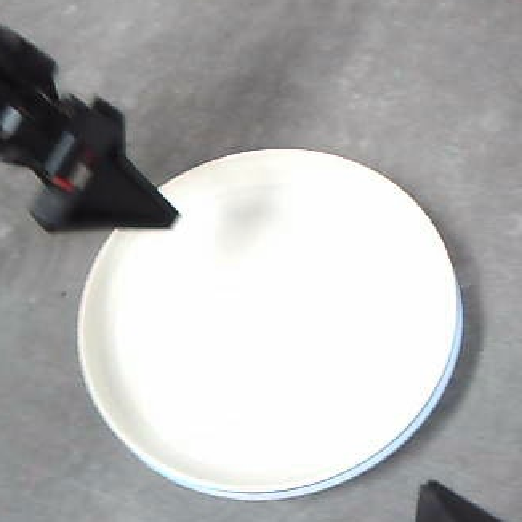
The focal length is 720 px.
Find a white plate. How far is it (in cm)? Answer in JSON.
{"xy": [269, 343], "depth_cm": 40.6}
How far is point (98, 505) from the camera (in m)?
0.394
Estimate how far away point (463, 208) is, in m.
0.422
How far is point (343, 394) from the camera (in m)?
0.379
